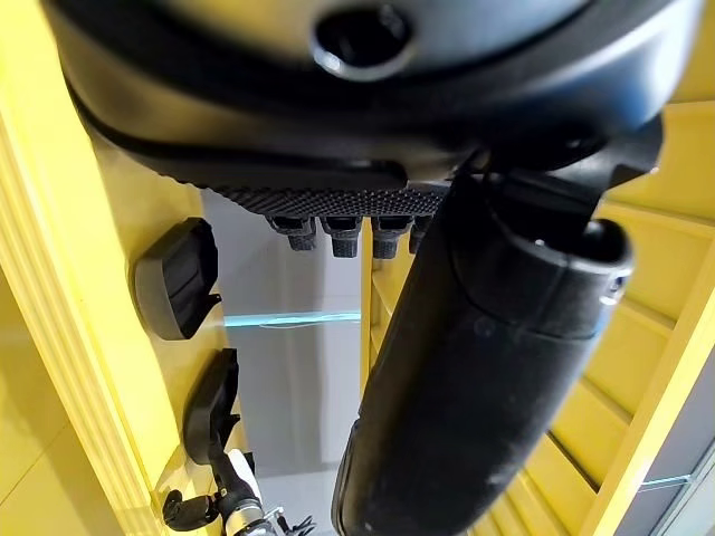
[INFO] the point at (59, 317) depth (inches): 13.3
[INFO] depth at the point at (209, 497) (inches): 18.7
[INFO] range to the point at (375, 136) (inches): 2.0
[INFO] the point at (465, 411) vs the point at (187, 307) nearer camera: point at (465, 411)
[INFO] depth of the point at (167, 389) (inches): 19.1
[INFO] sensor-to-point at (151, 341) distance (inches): 17.7
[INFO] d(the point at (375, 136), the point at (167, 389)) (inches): 21.8
